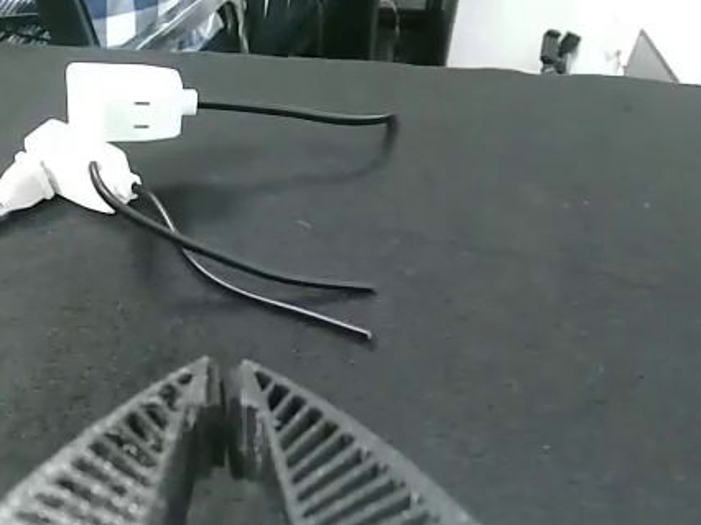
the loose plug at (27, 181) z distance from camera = 314 millimeters.
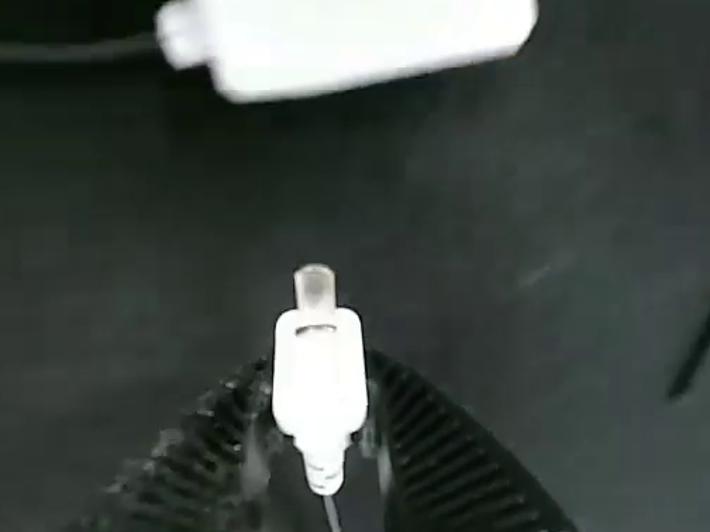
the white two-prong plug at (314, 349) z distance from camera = 113 millimeters.
